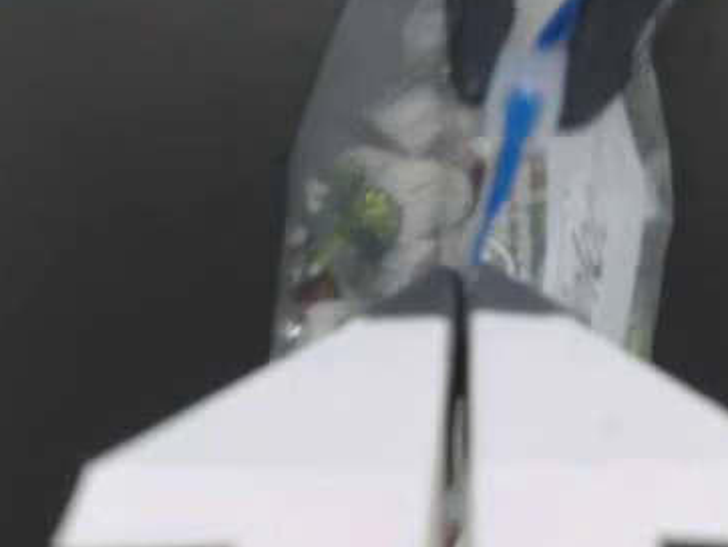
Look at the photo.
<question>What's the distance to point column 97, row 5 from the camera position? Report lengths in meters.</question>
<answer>About 0.342 meters.</answer>
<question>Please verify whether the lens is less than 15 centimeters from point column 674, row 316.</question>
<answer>No</answer>
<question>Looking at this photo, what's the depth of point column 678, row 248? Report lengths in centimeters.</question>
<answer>Maybe 31.1 centimeters.</answer>
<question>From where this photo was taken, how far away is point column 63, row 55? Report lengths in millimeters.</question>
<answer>I'd estimate 330 millimeters.</answer>
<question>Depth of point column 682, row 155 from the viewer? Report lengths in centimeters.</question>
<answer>It's 33.0 centimeters away.</answer>
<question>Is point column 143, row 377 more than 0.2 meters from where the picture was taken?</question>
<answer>Yes</answer>
